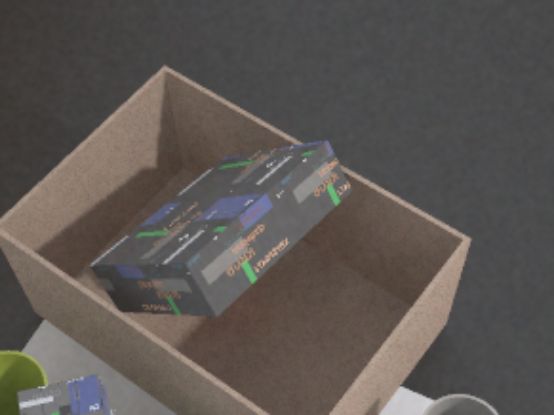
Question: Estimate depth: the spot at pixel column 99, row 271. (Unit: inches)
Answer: 34.2

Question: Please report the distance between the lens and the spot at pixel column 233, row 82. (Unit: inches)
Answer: 47.5

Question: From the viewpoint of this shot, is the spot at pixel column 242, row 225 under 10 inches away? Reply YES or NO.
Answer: NO

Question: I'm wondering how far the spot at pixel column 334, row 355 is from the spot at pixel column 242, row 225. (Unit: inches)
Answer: 9.5

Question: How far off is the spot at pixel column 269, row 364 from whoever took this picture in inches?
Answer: 38.0

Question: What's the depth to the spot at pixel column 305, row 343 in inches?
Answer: 38.5

